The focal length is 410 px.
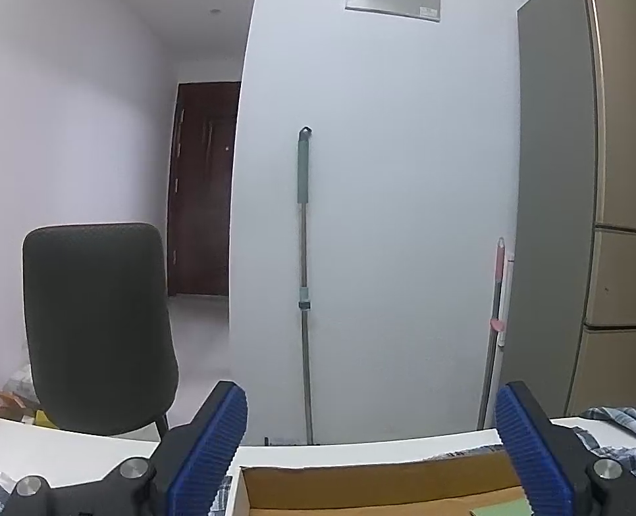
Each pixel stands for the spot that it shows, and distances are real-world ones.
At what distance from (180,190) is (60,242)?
3292 millimetres

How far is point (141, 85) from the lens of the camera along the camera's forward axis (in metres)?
3.004

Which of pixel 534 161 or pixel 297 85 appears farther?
pixel 297 85

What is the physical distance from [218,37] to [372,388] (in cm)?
333.1

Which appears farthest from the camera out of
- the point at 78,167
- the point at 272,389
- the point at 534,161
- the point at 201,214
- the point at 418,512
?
the point at 201,214

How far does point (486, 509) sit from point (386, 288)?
107.8 centimetres

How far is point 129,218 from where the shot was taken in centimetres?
311.0

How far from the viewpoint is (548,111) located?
101.8 cm

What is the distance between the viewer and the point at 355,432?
1356 millimetres

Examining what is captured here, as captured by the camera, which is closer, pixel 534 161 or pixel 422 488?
pixel 422 488

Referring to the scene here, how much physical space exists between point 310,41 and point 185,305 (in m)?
3.089

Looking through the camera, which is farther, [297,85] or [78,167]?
[78,167]

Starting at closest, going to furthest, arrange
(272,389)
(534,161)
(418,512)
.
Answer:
1. (418,512)
2. (534,161)
3. (272,389)

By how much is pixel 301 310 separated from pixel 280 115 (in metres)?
0.631

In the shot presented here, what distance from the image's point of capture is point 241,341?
1320 mm

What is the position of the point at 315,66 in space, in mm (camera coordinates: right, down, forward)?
(-23, -627, 1226)

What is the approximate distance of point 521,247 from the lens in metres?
1.215

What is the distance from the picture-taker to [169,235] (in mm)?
3908

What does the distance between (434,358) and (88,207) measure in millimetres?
2372

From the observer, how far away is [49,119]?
1.836 meters

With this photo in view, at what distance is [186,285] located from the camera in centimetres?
395.9

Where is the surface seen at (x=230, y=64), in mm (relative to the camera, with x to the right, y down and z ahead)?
(-922, -1937, 3690)

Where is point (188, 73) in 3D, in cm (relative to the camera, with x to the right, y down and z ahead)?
(-137.4, -188.5, 372.2)
